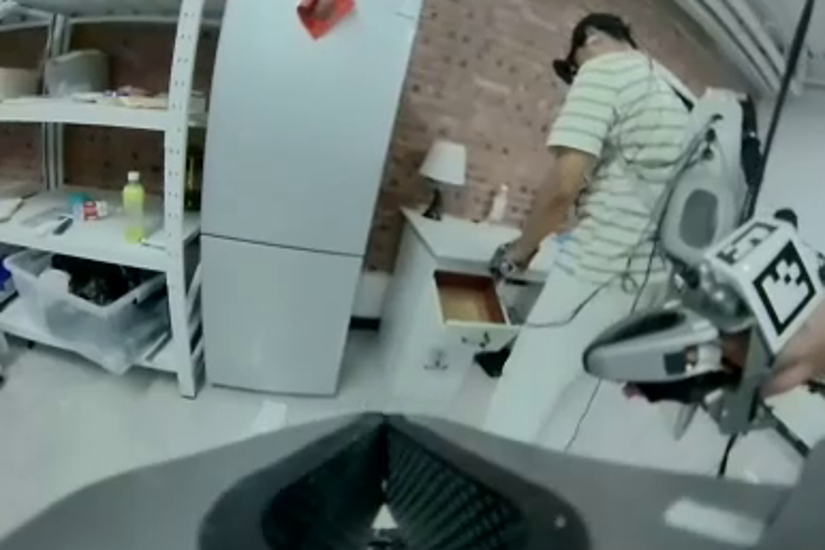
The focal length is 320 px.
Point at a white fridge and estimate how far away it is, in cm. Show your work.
Position in the image: (298, 185)
Edges: (205, 156), (376, 192)
Apparent span = sqrt((376 - 205)^2 + (192 - 156)^2) = 175 px
Physical span: about 52.4 cm
Depth = focal length * physical span / apparent span = 320 * 52.4 / 175 = 95.8 cm
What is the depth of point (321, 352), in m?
1.20
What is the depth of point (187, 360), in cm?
106.6
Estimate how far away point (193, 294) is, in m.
1.09
